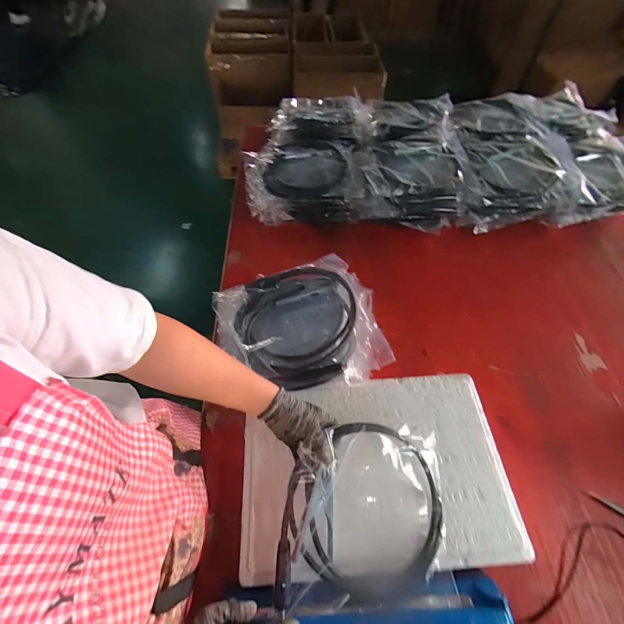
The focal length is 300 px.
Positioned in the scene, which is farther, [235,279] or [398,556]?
[235,279]

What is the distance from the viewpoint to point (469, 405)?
0.55 meters

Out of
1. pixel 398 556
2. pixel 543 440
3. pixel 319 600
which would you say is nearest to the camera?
pixel 319 600

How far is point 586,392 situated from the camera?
60.8 cm

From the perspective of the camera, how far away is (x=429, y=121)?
86.8 cm

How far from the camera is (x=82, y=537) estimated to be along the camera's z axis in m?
0.22

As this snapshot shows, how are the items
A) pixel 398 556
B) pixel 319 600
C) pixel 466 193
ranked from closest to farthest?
1. pixel 319 600
2. pixel 398 556
3. pixel 466 193

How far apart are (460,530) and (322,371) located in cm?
31.1

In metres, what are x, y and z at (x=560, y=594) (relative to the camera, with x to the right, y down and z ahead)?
(0.377, 0.427, 0.461)

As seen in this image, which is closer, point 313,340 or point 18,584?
point 18,584

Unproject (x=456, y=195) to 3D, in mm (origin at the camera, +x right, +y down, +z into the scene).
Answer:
(364, -292, 765)

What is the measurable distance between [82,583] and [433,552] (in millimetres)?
428

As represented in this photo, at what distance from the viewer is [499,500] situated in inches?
18.73

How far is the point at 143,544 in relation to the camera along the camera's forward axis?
0.28 meters

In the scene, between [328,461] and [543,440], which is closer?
[328,461]

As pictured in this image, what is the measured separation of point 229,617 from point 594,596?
21.17 inches

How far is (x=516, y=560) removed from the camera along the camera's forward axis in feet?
1.44

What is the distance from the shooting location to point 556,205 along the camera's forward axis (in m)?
0.76

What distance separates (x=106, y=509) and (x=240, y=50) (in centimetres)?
217.7

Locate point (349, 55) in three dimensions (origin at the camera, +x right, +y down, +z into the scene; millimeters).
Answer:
(167, -1149, 1362)

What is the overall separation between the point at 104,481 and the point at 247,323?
0.38 metres

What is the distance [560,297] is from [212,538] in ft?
2.91

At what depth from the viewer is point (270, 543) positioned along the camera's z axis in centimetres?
44.1
